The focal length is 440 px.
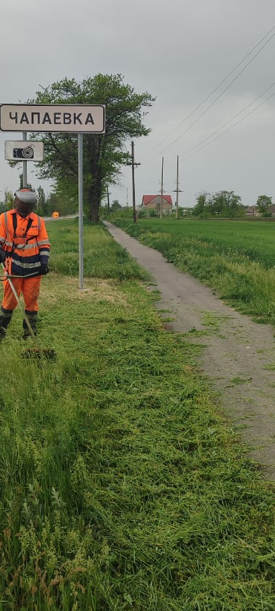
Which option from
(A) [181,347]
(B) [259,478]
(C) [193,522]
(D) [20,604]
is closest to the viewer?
(D) [20,604]

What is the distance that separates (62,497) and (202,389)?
2.15 metres

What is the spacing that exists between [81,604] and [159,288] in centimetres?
864

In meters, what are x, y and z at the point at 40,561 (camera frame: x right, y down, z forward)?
(-0.44, 1.15, 2.01)

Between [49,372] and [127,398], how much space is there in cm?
82

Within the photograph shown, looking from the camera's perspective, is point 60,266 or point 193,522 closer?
point 193,522

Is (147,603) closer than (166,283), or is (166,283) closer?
(147,603)

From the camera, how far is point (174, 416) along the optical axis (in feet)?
11.8

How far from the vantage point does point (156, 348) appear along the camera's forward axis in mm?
5489

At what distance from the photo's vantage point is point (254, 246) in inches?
689

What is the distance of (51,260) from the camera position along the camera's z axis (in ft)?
39.3

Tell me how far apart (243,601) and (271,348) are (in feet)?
13.5

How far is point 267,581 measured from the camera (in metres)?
2.00

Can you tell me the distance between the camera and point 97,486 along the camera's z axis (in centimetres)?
258

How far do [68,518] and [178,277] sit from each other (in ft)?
33.1

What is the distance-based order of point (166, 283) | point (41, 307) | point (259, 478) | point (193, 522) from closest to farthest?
point (193, 522), point (259, 478), point (41, 307), point (166, 283)

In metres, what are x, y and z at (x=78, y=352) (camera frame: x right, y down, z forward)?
(-0.72, 0.56, 5.27)

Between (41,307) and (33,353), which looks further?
(41,307)

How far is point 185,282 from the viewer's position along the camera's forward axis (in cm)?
1115

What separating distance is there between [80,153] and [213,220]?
73.2 m

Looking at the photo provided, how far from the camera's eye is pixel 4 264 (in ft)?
18.1

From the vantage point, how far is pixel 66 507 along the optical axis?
7.70 feet

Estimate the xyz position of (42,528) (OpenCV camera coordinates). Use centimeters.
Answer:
(-45, 105, 210)
